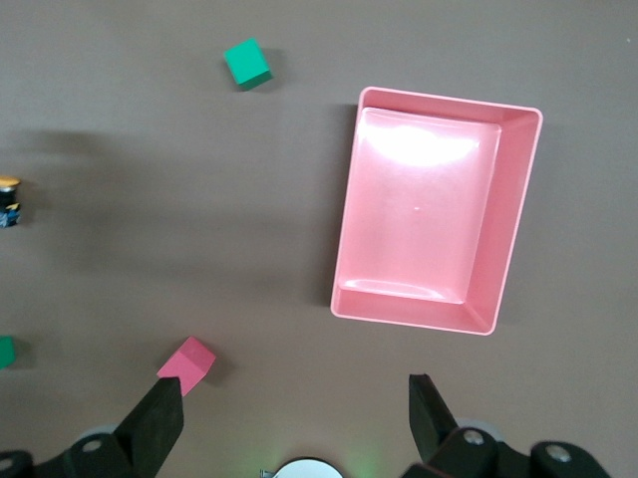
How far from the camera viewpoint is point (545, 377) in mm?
678

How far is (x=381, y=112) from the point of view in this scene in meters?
0.599

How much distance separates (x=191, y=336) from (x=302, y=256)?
24.9 cm

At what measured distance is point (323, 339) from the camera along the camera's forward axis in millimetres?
679

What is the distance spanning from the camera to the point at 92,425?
28.87 inches

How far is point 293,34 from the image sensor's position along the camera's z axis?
58.3cm

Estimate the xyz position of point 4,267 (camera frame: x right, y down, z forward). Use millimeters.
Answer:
(-560, 47, 675)

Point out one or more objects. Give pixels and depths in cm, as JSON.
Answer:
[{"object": "button", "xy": [8, 202], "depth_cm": 62.1}]

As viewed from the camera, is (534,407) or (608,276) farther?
(534,407)

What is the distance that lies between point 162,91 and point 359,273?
1.419 ft

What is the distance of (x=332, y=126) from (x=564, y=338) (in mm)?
536

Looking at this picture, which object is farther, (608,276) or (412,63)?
(608,276)

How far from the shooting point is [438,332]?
2.194 feet

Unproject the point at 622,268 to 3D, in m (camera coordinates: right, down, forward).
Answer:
(0.500, 0.046, 0.634)

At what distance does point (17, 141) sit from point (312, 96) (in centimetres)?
49.2

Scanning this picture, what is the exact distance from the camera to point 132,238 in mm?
656

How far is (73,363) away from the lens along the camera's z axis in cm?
70.8

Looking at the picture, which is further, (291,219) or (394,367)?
(394,367)
